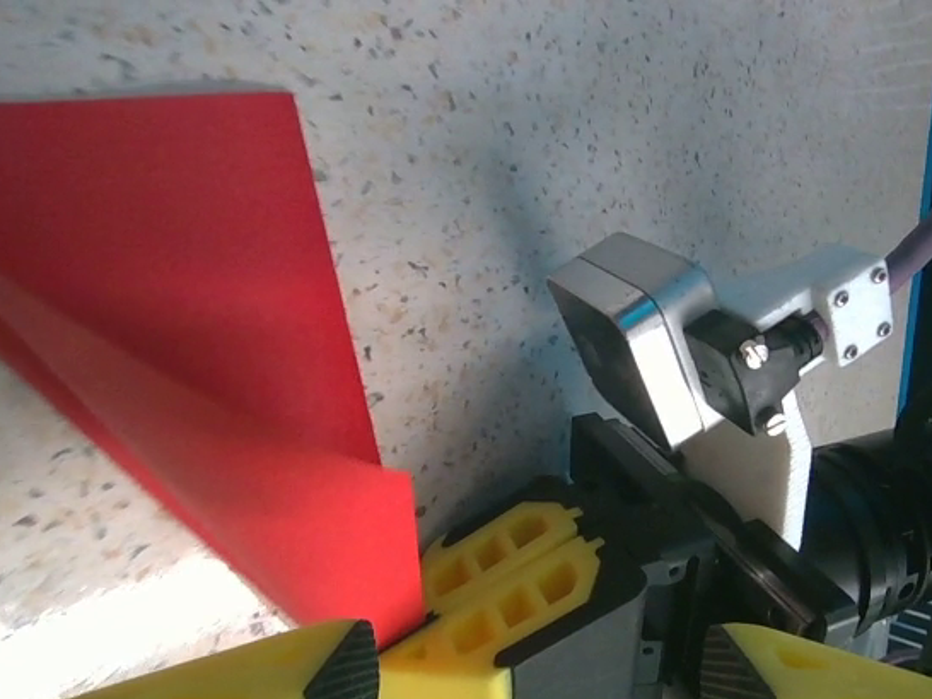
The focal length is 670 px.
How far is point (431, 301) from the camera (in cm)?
17.7
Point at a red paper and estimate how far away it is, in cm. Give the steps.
Location: (164, 298)
Edges: (64, 411), (346, 324)
Apparent size = sqrt((346 - 64)^2 + (411 - 324)^2) = 295 px
Real size ≈ 5.9 cm
Depth = focal length * real size / apparent size = 670 * 5.9 / 295 = 13.4 cm
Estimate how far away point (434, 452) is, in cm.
18.6
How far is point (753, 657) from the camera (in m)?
0.076
